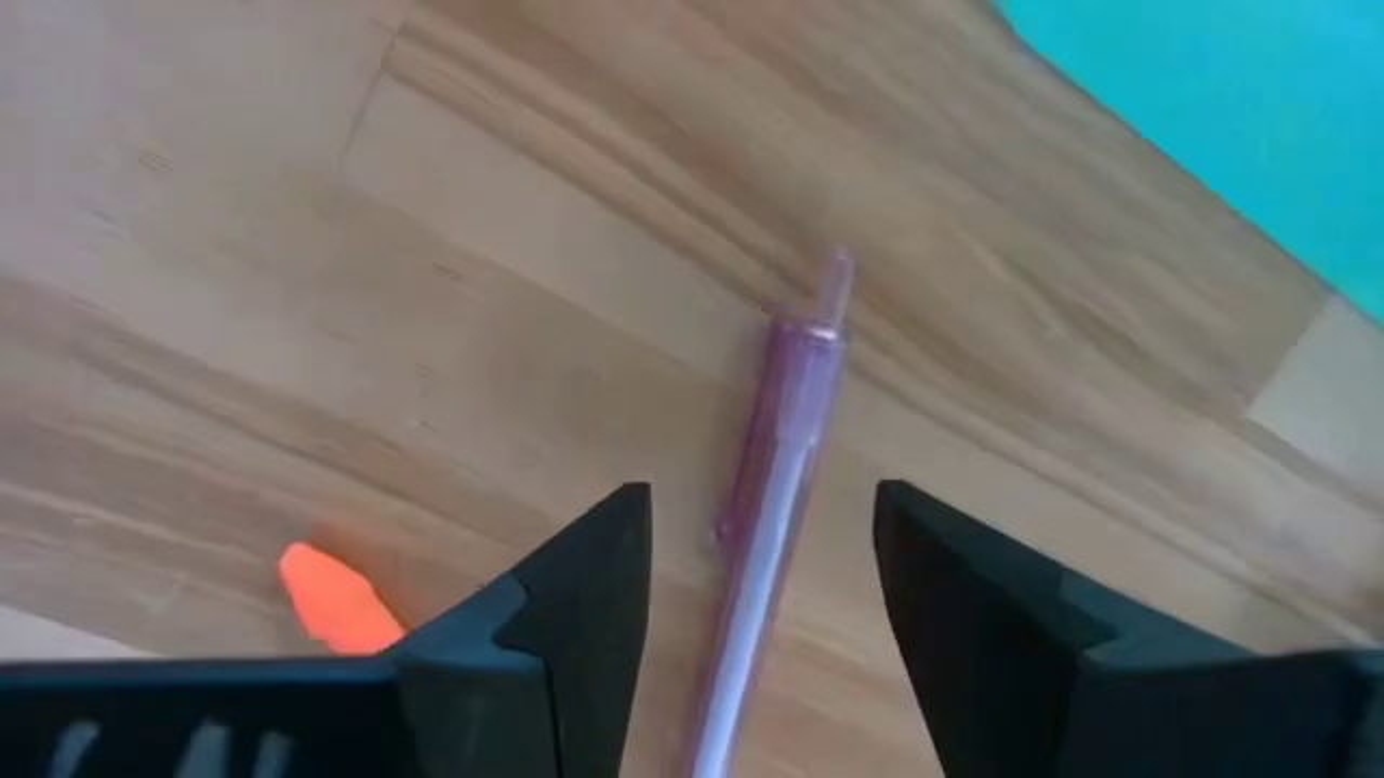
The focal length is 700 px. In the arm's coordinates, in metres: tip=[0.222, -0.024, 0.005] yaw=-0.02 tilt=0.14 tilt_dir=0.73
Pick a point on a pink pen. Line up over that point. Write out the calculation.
Pink pen: pixel (768, 487)
Going straight down, the gripper lands at: (754, 463)
Error right in the image ≈ 0.003 m
Error up in the image ≈ -0.005 m
Image right, in the arm's axes = (cos(yaw), sin(yaw)) = (cos(-0.02), sin(-0.02)) = (1.000, -0.020)
Image up, in the arm's axes = (-sin(yaw), cos(yaw)) = (0.020, 1.000)
Move = error right × image right + error up × image up = 0.003 × (1.000, -0.020) + (-0.005) × (0.020, 1.000) = (0.003, -0.005) m
Goal = tip + move = (0.222, -0.024) + (0.003, -0.005) = (0.225, -0.029) m
Distance to move = √(0.003² + (-0.005)²) = 0.006 m
Lined up to begin with (within 0.02 m)? 0.006 < 0.02, so yes
